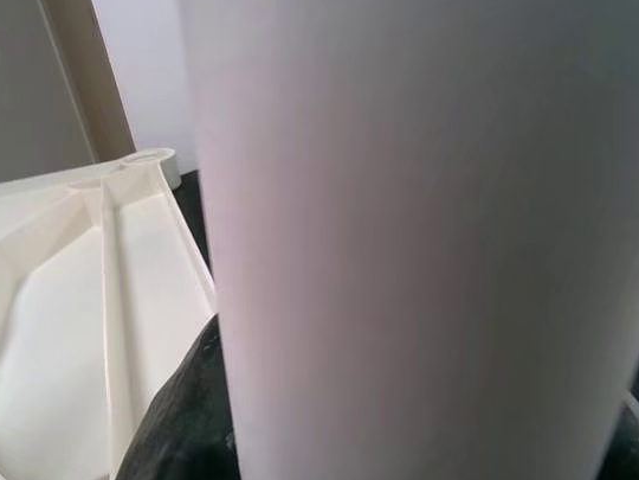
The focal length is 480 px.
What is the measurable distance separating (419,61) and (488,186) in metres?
0.013

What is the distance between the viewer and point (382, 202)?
1.76 inches

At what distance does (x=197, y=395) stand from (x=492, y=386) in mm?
36

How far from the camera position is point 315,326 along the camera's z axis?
0.165ft

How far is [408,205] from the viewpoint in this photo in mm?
44

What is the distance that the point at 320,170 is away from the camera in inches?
1.77

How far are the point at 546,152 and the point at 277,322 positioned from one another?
32 millimetres

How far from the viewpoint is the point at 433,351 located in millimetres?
49

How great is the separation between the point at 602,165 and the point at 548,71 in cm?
1.0

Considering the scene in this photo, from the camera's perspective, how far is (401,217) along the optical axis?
45 millimetres

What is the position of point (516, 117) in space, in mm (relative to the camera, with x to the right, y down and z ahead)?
(17, -11, 42)

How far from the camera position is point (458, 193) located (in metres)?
0.044

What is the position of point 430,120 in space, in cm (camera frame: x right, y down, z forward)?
(1.0, -1.0, 4.2)

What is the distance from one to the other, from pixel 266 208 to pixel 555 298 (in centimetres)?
3.1

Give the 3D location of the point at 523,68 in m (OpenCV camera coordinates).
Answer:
(0.017, -0.015, 0.041)

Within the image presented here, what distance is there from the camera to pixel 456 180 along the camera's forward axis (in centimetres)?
4.3

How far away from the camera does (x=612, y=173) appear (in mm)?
44
